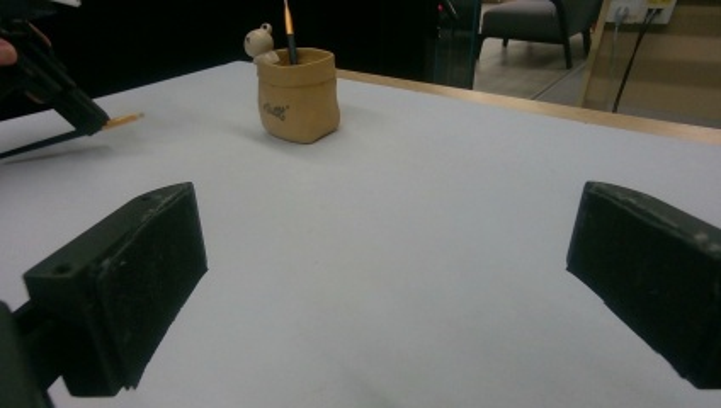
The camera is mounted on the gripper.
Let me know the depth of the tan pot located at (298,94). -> Around 343 mm.
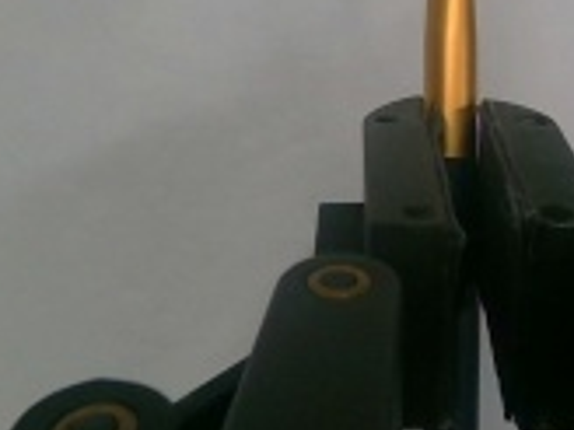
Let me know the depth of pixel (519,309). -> Around 80 mm.
